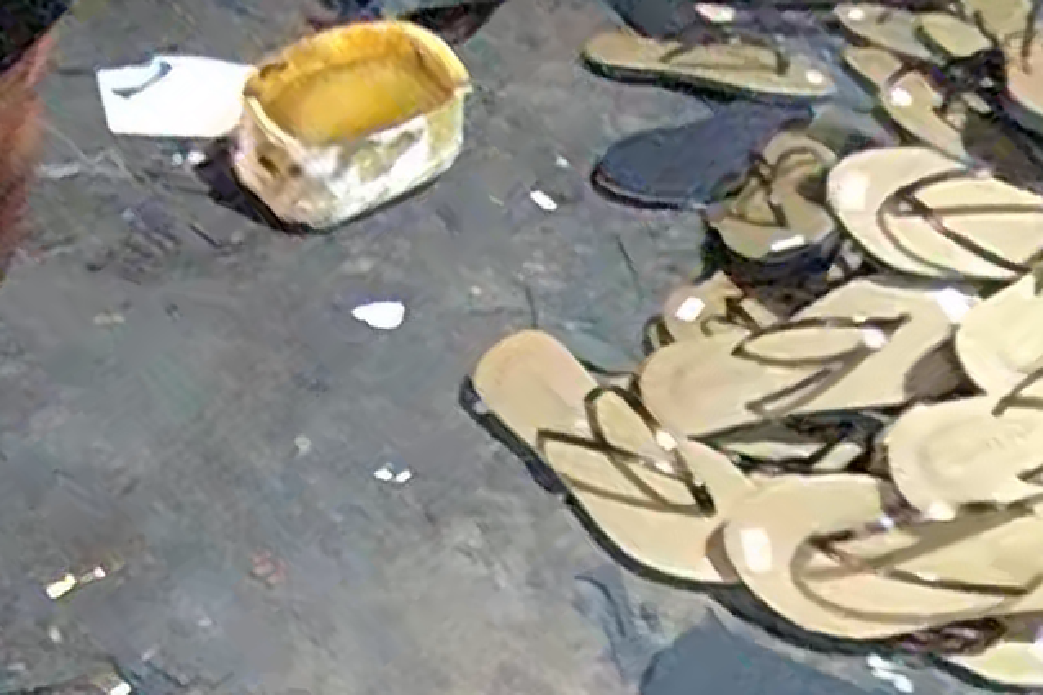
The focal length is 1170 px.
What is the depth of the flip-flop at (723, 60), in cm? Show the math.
Opposite edges: (584, 43), (834, 82)
Physical size ~ 25.8 cm
Size in the image = sqrt((834 - 584)**2 + (82 - 43)**2) = 253 px
Distance from the camera = focal length * physical size / size in the image = 1170 * 25.8 / 253 = 119.3 cm
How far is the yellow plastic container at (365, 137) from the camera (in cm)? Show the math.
Opposite edges: (235, 128), (464, 126)
Physical size ~ 19.3 cm
Size in the image = sqrt((464 - 235)**2 + (128 - 126)**2) = 229 px
Distance from the camera = focal length * physical size / size in the image = 1170 * 19.3 / 229 = 98.6 cm
